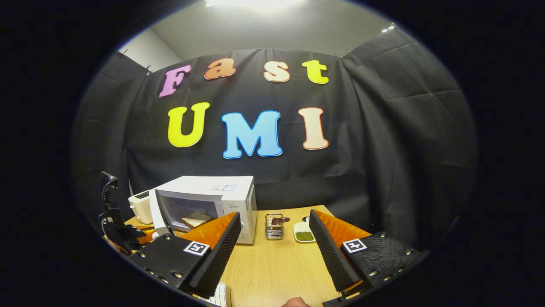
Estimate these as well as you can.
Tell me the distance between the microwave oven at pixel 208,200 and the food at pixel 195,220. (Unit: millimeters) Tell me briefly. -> roughly 179 millimeters
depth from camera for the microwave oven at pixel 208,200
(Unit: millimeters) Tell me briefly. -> It's about 397 millimeters away.
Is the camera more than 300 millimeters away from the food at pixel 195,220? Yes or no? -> yes
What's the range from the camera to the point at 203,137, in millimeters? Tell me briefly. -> The depth is 739 millimeters.
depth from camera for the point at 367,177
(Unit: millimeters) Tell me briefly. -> Roughly 715 millimeters from the viewpoint.
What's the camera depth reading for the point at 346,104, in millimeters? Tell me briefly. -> 802 millimeters from the camera.
